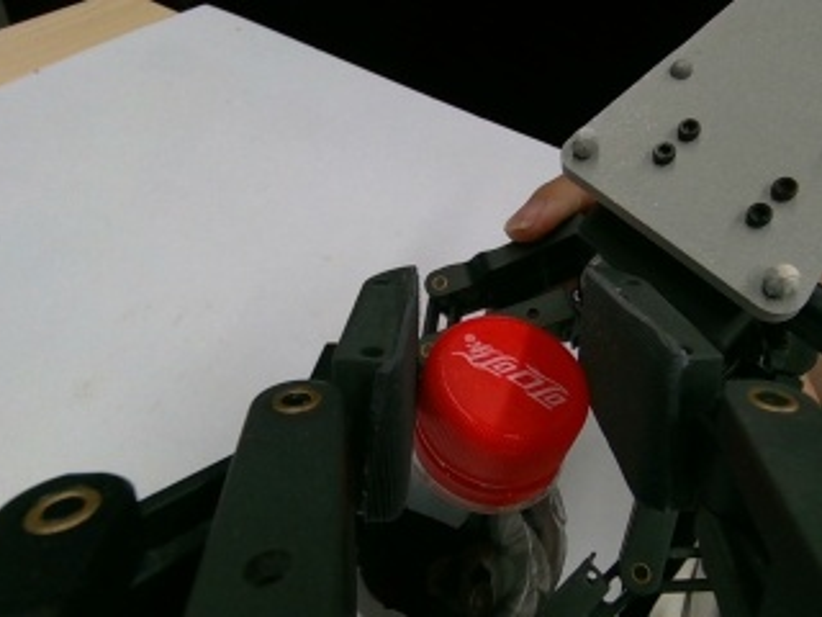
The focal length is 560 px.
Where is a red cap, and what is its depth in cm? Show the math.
Location: (502, 404)
Endpoints: (452, 495), (536, 327)
Span in pixels = √((536 - 452)² + (495 - 327)²) = 188 px
Physical span ≈ 3.6 cm
Depth = focal length × physical span / span in pixels = 560 × 3.6 / 188 = 10.7 cm
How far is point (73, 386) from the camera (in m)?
0.27
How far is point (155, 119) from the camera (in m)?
0.41
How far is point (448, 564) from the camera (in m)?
0.13
